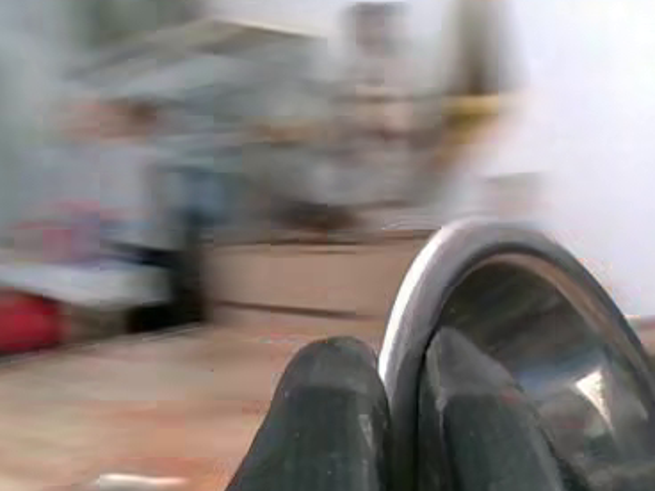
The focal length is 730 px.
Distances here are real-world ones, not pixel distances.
How far is the spot at <625, 365> from the spot at <63, 426>? Round it. Don't use digits.
eighty-four centimetres
Is the separation between the steel plate at <597, 420> and the camera under 36 centimetres? (yes/no)
yes
Which is nearer to the camera, would you say: the spot at <467, 235> or the spot at <531, 383>?
the spot at <467, 235>
distance from camera to the spot at <625, 365>? Round it. Don't use digits.
sixteen centimetres
